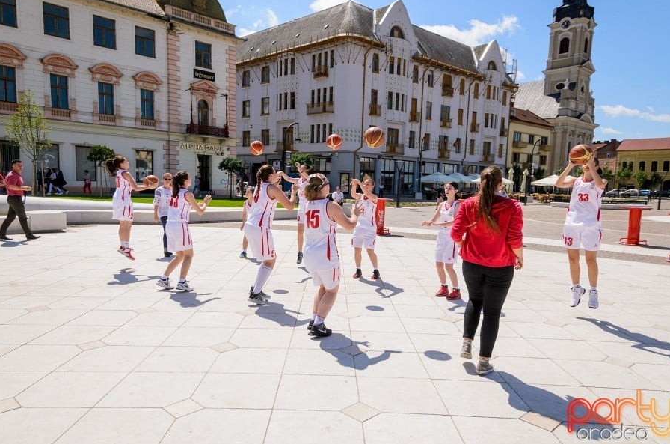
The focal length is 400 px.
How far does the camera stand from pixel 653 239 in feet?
48.4

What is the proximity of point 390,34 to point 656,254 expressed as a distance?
111 feet

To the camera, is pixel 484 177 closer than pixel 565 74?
Yes

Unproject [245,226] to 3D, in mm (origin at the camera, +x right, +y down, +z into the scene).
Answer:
(-1307, 65, 5768)

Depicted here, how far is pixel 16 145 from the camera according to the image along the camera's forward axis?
23.9 metres

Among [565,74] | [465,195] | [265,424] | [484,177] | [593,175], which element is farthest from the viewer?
[565,74]

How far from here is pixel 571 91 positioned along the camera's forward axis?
67.5 m

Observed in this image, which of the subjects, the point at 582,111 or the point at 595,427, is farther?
the point at 582,111

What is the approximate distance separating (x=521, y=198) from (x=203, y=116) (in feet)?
102

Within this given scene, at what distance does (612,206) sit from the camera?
32104 millimetres

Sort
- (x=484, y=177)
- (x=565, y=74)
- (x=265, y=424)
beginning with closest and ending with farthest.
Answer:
1. (x=265, y=424)
2. (x=484, y=177)
3. (x=565, y=74)

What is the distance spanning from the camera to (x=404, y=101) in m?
41.1

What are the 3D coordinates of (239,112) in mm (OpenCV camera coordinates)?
(-11034, -12626, 45552)

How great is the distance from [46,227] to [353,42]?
31.0 m

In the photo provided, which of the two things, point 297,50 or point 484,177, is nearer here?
point 484,177

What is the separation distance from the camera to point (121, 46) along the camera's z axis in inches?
1076

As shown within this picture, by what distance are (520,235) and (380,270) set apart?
4.88 meters

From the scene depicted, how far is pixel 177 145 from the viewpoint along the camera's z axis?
99.2ft

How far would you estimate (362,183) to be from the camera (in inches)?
271

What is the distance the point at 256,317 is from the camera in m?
5.25

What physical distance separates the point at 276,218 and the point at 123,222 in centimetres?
950

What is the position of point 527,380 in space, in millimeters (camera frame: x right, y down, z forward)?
(1818, 1497, 3759)

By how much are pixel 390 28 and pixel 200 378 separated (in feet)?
135
